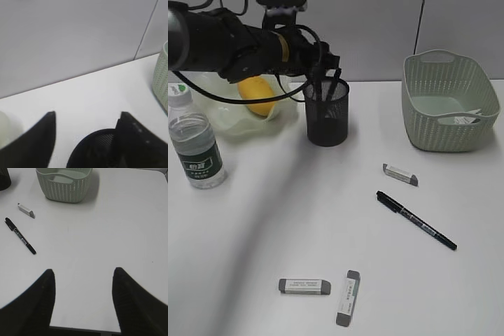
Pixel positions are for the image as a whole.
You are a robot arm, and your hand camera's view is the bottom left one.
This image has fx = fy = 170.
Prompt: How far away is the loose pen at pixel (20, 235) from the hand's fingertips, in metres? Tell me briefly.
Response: My estimate: 0.33 m.

